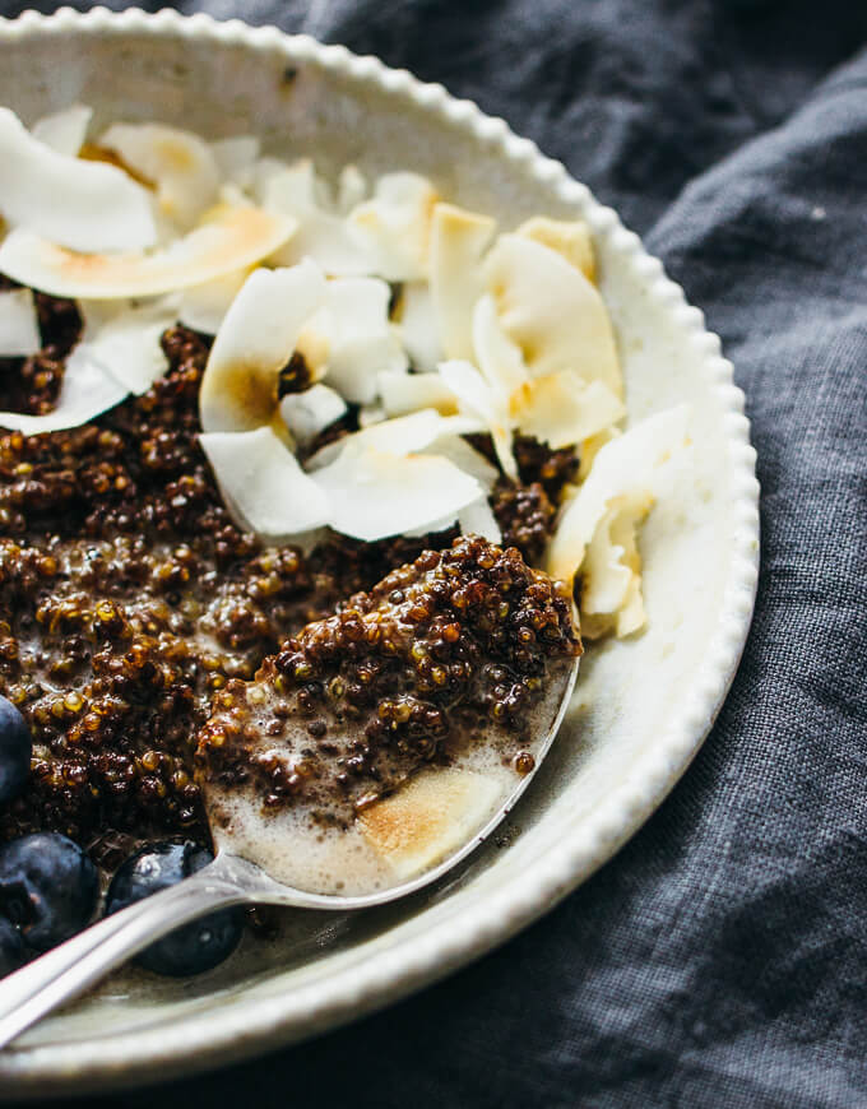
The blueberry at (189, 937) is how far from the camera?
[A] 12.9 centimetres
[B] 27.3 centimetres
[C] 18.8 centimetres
C

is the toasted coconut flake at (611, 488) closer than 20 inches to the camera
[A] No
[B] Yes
B

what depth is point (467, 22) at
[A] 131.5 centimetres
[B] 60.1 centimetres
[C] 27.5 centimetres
C

